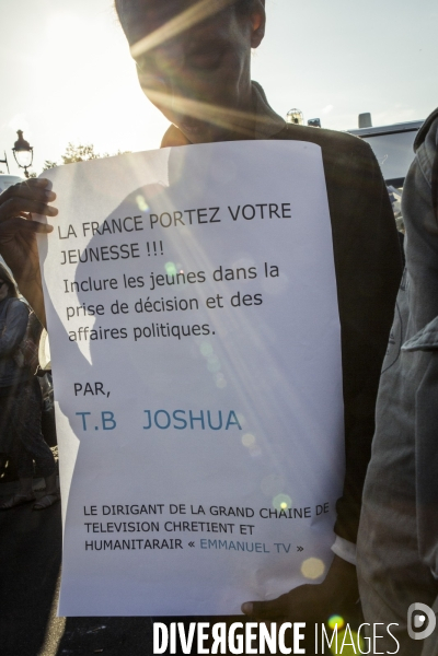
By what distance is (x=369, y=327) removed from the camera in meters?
1.13

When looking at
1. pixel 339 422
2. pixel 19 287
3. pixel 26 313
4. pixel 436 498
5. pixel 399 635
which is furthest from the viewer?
pixel 26 313

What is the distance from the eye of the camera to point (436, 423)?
0.71 metres

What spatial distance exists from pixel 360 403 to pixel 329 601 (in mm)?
396

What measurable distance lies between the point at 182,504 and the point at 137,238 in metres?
0.58

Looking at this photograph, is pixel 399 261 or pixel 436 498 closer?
pixel 436 498

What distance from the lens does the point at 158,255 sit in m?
1.18

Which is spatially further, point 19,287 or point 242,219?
point 19,287

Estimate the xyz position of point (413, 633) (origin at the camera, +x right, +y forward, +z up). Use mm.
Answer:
(290, 831, -457)

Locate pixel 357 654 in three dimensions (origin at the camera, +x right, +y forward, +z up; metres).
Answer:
(0.27, 1.10, -0.65)

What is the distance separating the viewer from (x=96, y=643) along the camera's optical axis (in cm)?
296

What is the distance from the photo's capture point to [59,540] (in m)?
4.12

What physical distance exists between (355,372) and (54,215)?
733mm

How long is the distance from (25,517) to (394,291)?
4361 millimetres

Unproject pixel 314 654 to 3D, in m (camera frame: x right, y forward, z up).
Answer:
(0.19, 1.11, -0.65)

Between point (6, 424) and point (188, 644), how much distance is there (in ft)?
13.6

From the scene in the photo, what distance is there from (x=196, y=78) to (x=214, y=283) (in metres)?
0.43

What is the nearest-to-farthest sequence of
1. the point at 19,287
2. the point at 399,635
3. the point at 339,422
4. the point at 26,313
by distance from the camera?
the point at 399,635 → the point at 339,422 → the point at 19,287 → the point at 26,313

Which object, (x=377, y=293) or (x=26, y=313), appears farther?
(x=26, y=313)

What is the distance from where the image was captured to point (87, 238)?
1225mm

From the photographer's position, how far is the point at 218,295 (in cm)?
114

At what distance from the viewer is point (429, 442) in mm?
717

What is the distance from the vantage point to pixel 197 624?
4.08 ft
